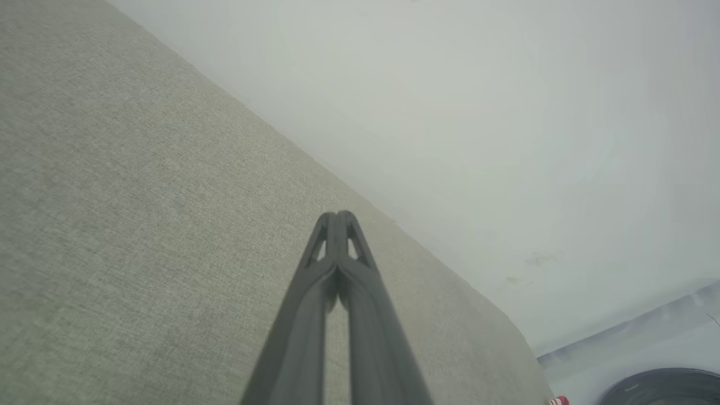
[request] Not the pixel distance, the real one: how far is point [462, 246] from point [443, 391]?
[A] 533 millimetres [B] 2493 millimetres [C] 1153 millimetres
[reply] [A] 533 millimetres
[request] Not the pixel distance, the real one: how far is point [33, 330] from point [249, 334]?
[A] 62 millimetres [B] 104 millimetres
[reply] [B] 104 millimetres
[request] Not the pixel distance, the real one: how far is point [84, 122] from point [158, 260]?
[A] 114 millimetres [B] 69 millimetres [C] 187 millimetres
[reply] [A] 114 millimetres
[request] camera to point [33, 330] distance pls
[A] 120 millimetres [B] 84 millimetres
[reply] [A] 120 millimetres
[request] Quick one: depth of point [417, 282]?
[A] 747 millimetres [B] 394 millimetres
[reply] [B] 394 millimetres
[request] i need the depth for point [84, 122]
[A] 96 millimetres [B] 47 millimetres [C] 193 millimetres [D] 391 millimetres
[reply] [C] 193 millimetres
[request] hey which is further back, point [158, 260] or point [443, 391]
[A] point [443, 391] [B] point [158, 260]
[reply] [A] point [443, 391]
